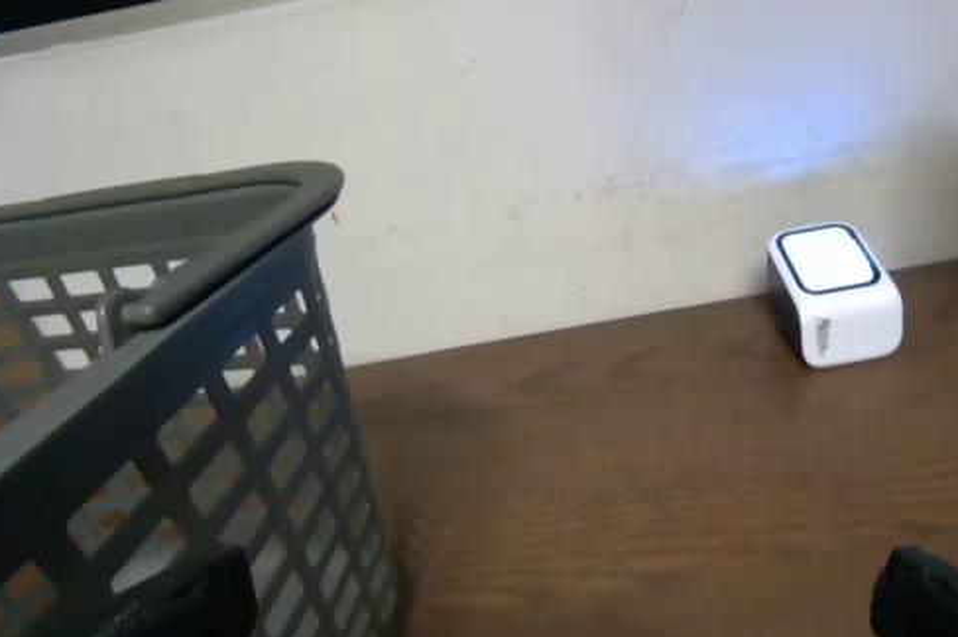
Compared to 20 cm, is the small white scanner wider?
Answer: no
